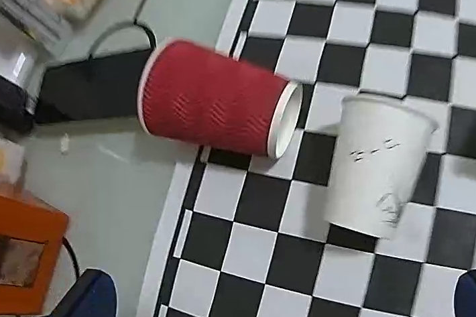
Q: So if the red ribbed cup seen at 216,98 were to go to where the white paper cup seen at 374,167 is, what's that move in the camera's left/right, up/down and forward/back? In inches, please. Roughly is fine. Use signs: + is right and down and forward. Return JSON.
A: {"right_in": 4, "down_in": 2, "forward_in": -1}
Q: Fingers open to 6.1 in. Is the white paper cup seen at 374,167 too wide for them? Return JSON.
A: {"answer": false}
